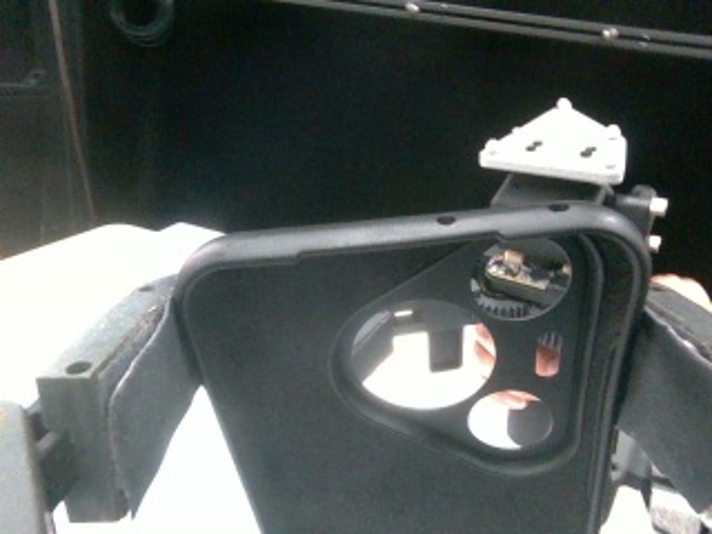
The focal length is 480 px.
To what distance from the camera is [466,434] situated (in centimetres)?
9.1

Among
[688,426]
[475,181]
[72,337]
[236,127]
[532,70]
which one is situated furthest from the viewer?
[236,127]

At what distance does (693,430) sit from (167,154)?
1526mm

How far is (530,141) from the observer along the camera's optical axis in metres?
0.213

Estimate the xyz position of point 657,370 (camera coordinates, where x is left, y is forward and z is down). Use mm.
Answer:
(-49, 78, 17)

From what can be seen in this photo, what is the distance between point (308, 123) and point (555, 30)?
0.609 metres

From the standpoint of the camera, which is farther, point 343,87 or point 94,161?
point 94,161

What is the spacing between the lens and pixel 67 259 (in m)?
0.512

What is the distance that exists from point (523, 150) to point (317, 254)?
0.157m

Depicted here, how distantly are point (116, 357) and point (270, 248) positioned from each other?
2.8cm

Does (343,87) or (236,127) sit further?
(236,127)

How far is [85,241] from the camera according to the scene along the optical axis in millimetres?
566

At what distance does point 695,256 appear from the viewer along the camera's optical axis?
3.622 ft

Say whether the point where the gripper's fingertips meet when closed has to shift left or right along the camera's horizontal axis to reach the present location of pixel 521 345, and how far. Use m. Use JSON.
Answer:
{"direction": "right", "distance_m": 0.022}

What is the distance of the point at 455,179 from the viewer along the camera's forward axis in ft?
3.957

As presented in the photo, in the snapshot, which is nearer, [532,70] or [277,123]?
[532,70]

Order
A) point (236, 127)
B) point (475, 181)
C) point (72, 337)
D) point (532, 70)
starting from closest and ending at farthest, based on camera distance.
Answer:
point (72, 337), point (532, 70), point (475, 181), point (236, 127)

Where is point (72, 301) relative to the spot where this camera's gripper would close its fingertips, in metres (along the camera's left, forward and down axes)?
(0.250, 0.293, 0.022)

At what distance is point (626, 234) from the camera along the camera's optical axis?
76 mm

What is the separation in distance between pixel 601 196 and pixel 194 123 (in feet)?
4.439

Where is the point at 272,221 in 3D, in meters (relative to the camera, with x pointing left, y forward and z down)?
(0.243, 1.397, -0.133)

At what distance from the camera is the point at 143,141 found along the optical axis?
1432mm

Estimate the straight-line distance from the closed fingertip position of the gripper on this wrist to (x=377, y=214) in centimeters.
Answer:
119.5

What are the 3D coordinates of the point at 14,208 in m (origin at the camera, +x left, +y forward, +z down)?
(0.898, 1.244, -0.155)

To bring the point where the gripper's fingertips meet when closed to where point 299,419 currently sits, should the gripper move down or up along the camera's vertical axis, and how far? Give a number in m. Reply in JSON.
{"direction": "down", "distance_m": 0.021}

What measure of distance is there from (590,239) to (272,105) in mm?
1294

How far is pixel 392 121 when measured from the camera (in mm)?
1198
